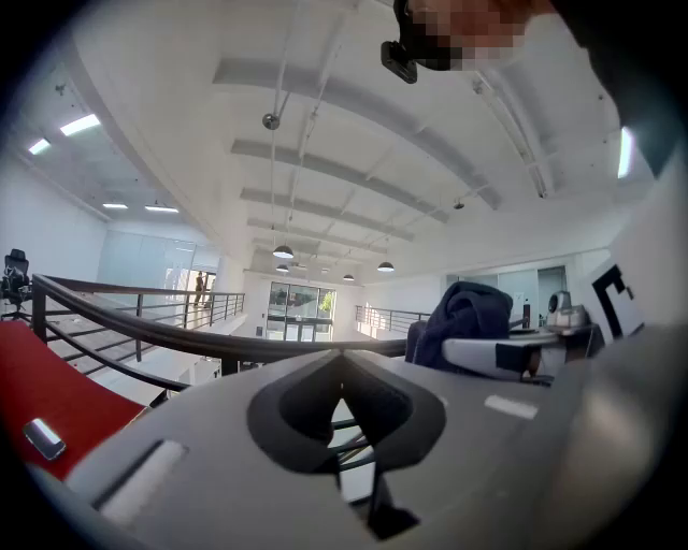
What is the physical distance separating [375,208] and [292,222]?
2.571 m

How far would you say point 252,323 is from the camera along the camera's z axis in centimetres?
560.3

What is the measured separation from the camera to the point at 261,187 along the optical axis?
11.245 feet

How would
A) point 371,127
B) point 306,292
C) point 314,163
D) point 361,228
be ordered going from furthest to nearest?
point 306,292 → point 361,228 → point 314,163 → point 371,127

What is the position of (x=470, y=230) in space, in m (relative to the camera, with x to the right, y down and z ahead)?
(3.334, -1.151, 3.469)

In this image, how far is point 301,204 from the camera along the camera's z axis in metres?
3.968

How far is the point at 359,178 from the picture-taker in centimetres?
297.4

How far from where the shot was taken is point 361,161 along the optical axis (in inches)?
102.77

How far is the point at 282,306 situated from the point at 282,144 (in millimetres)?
5237

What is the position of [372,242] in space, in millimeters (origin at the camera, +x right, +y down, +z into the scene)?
(1055, -1098, 5311)

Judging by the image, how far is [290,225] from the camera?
5.064 metres

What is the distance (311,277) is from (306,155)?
15.037 feet

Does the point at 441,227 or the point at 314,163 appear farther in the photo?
the point at 441,227

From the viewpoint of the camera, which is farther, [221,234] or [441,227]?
[441,227]

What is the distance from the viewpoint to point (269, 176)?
3.085 m

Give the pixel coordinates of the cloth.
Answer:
(463, 317)

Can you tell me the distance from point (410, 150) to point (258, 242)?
232.07 inches

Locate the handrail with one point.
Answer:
(161,332)

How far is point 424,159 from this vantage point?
2122 mm
